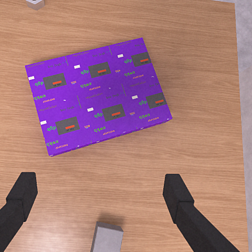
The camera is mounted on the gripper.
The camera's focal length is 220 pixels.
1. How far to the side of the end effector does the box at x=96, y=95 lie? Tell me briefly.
Looks like 0.007 m to the left.
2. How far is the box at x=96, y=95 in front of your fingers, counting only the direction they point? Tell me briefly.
The box at x=96, y=95: 0.238 m.
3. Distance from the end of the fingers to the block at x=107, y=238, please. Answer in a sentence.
I estimate 0.221 m.
